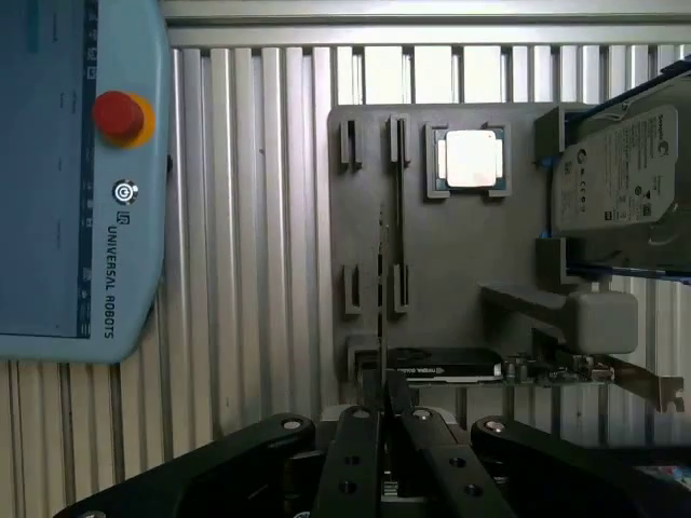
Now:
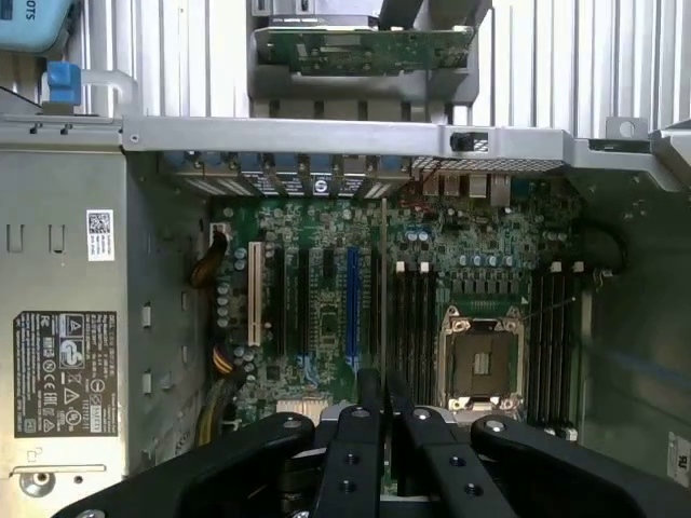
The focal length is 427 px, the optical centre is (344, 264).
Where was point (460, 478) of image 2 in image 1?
on the gripper
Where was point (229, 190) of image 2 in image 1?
out of view
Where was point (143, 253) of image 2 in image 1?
out of view
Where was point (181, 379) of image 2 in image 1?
out of view
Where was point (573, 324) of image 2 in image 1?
out of view
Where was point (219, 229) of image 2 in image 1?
out of view
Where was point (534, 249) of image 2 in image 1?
out of view
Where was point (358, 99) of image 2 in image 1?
hidden
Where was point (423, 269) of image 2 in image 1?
out of view
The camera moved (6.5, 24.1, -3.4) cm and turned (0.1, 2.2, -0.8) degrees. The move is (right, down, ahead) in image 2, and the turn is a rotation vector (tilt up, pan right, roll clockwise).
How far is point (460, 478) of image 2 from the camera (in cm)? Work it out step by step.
In image 1: it moves with the camera, so can't triangulate
Depth by eye ~ 7.8 cm
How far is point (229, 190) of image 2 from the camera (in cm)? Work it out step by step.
In image 1: out of view, so can't triangulate
Depth by eye ~ 31.8 cm
